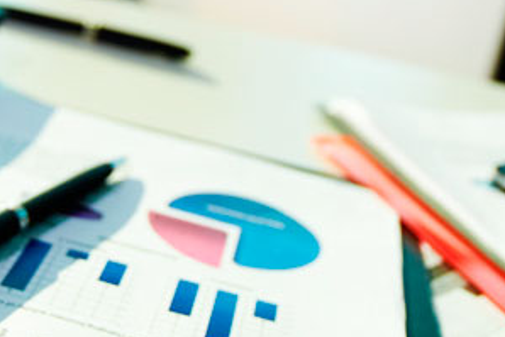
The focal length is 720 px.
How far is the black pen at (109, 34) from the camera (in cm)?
63.7
